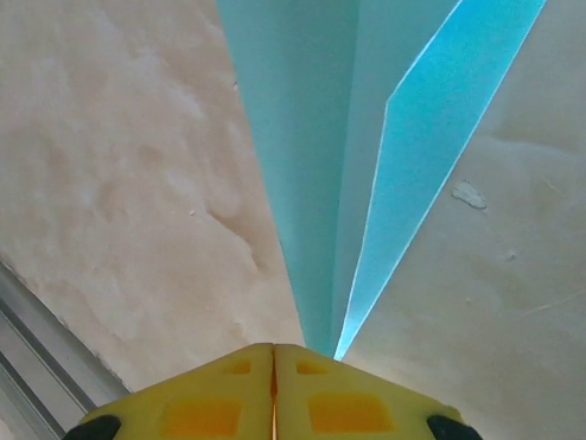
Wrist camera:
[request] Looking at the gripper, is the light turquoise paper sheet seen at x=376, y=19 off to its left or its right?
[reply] right
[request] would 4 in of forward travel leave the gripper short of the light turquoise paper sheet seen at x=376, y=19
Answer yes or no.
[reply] no
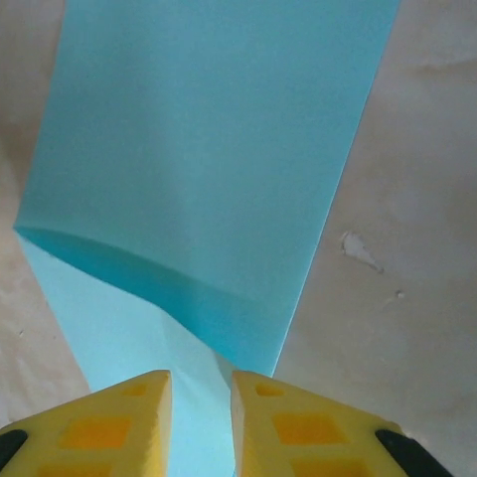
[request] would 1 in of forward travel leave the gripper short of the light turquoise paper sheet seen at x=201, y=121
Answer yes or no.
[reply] yes
